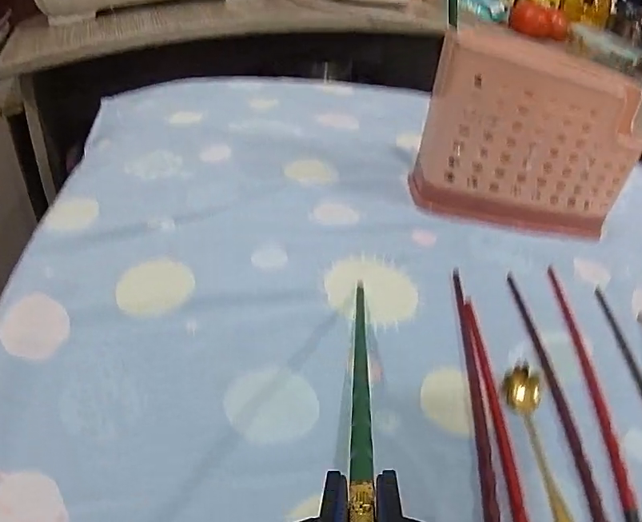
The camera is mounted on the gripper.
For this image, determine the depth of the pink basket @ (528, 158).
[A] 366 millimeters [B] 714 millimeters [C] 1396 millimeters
A

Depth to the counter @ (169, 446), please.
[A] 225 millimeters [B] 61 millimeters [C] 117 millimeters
A

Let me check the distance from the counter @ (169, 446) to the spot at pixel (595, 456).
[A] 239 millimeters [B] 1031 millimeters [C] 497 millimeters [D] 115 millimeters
A

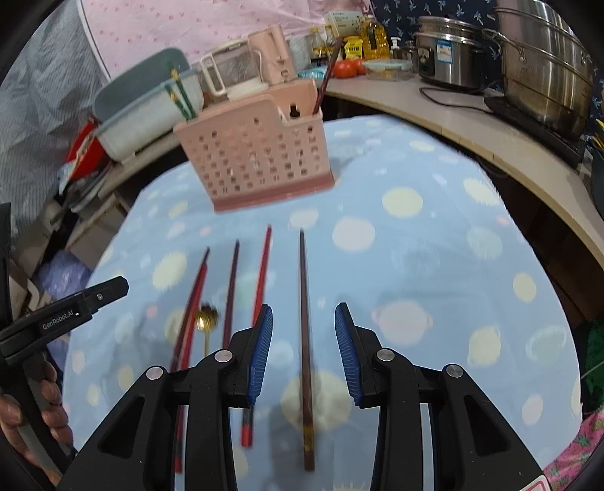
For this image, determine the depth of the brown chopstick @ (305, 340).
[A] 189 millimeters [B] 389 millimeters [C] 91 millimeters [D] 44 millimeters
A

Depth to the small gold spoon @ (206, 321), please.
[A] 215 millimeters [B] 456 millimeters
A

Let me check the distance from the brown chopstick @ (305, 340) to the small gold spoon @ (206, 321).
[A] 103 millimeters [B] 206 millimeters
A

